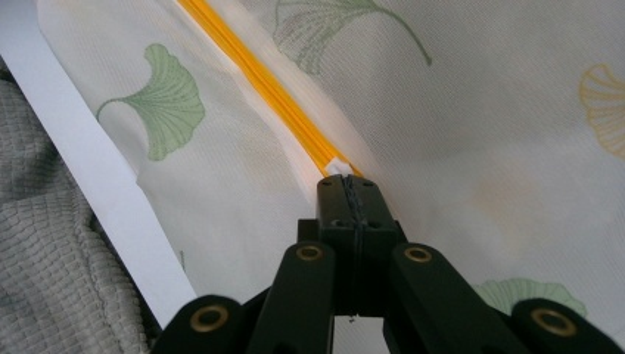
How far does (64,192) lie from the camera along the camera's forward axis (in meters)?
0.237

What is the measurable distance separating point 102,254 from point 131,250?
0.107ft

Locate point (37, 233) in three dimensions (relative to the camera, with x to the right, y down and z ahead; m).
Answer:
(-0.180, 0.037, 0.208)

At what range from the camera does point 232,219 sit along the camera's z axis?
162 mm

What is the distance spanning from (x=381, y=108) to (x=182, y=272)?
136mm

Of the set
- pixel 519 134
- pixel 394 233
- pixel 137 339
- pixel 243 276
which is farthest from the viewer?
pixel 137 339

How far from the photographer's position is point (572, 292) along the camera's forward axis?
12.4cm

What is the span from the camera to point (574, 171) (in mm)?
129

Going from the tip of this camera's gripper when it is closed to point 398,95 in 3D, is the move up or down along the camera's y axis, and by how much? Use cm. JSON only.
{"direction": "up", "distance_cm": 4.4}

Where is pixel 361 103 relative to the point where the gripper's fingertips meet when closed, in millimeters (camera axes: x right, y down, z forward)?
(14, -40, 34)

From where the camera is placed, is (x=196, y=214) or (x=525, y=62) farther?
(x=196, y=214)

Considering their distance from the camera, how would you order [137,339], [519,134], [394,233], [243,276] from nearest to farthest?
1. [394,233]
2. [519,134]
3. [243,276]
4. [137,339]

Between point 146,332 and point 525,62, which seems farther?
point 146,332

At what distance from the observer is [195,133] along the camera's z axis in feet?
0.546

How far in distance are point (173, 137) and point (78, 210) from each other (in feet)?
0.365

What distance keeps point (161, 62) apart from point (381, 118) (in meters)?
0.124

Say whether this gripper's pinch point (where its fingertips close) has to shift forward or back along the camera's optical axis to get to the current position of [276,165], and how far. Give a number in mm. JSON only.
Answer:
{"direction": "forward", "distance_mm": 42}

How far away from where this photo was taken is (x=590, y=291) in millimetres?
124

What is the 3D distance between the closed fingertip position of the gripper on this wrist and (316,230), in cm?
2.7

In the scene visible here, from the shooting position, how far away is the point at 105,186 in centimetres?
19.8

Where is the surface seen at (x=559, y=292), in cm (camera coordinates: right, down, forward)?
(9.7, 4.6, 12.5)

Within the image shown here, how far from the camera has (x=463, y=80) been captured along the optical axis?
145mm

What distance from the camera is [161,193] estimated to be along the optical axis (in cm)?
17.4

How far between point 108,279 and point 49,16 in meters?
0.166

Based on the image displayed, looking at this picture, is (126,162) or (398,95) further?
(126,162)

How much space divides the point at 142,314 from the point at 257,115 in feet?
0.464

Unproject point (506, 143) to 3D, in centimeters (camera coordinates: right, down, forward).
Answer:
(8.4, -1.4, 13.8)
